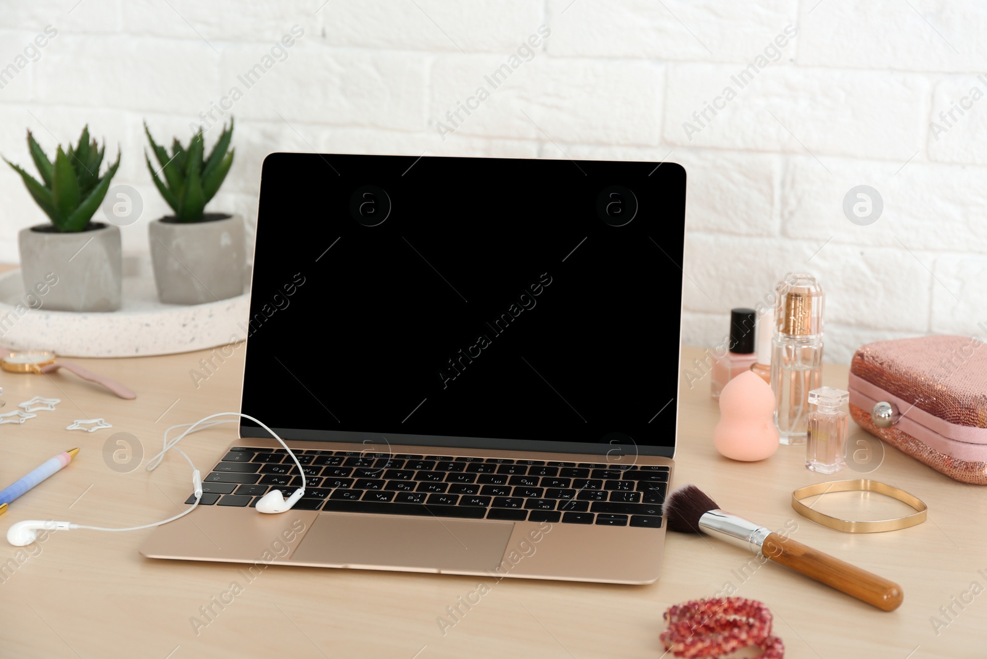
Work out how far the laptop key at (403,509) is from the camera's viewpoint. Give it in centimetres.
77.2
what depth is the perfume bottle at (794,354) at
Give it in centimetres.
89.6
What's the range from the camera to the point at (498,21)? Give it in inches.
42.5
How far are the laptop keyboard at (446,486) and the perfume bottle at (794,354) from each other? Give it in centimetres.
25.1
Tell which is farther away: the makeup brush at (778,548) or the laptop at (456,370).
laptop
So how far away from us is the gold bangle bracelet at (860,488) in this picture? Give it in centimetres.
81.6
